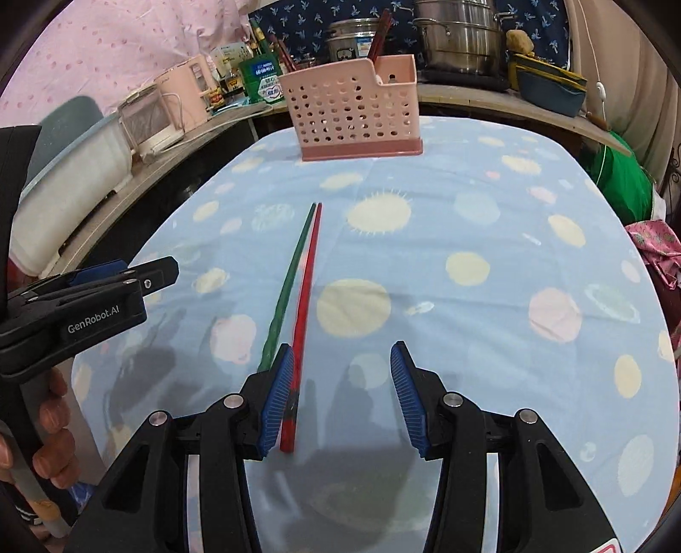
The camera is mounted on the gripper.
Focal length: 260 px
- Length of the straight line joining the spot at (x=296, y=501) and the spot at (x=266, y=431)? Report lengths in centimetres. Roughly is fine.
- Roughly 9 cm.
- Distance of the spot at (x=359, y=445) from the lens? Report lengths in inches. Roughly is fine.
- Roughly 5 in.
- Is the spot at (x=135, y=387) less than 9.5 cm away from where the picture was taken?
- No.
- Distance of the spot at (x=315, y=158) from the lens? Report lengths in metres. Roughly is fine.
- Roughly 0.37 m.
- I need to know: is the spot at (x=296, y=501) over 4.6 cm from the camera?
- Yes.
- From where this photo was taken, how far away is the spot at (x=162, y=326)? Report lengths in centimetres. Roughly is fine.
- Roughly 21 cm.
